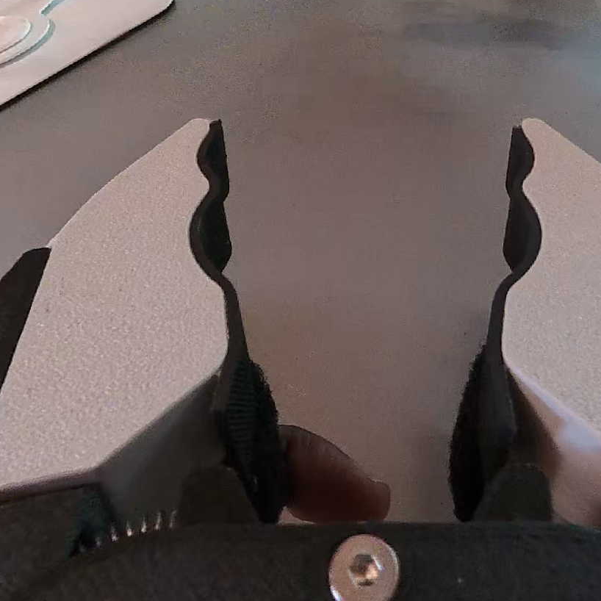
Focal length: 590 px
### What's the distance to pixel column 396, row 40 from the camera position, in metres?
0.313 metres

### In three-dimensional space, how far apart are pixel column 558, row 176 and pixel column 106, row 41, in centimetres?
36.2 centimetres

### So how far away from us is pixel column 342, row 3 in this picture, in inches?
13.9 inches

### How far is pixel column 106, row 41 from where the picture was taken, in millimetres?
378 millimetres

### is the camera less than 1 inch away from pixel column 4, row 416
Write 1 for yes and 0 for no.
0

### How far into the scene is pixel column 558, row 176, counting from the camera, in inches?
3.8 inches

